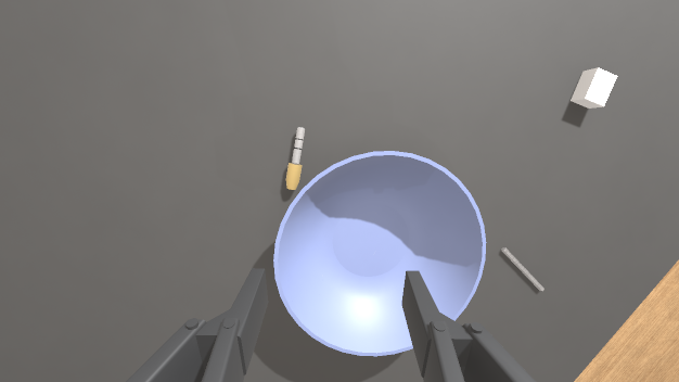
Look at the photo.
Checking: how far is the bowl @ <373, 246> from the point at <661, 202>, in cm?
Estimated: 29.5 cm.
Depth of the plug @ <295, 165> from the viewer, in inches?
The depth is 9.2 in.
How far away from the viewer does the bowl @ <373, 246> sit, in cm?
Depth: 26.2 cm.
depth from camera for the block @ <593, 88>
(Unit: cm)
24.9 cm from the camera.
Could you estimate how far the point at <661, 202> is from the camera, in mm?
Roughly 294 mm from the viewpoint.
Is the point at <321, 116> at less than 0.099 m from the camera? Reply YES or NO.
NO
